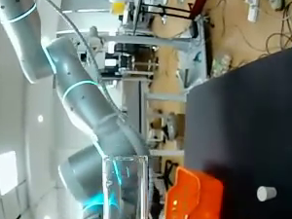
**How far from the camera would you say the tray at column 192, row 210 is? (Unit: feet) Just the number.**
1.2

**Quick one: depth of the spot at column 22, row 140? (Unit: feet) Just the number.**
10.8

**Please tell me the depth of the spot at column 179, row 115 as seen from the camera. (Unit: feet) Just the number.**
7.6

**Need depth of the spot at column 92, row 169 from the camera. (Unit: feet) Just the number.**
1.2

